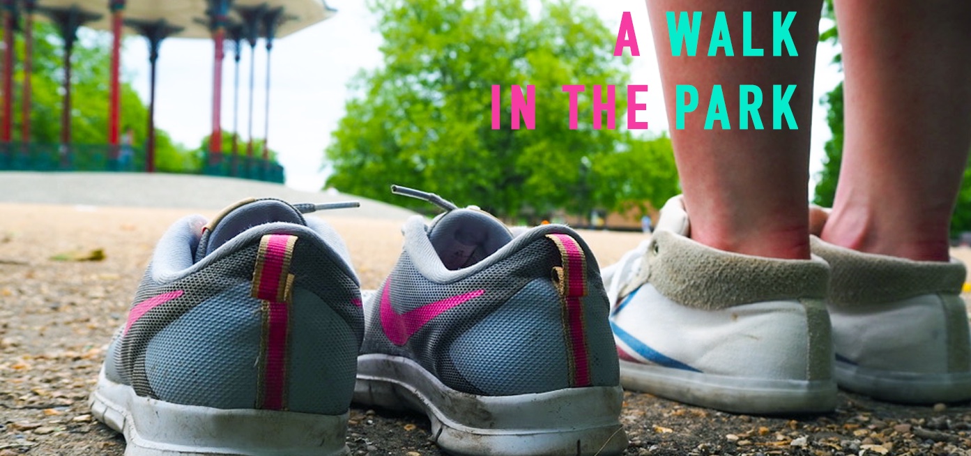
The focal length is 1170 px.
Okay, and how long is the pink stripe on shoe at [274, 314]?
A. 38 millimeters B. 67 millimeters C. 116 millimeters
B
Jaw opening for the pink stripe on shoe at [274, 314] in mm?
10 millimeters
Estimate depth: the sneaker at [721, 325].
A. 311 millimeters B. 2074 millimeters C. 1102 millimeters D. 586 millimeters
D
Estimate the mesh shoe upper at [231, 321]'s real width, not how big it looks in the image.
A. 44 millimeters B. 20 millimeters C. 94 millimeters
C
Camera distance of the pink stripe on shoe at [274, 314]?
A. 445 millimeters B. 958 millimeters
A
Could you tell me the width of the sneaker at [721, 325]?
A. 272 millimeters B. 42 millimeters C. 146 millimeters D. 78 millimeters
D
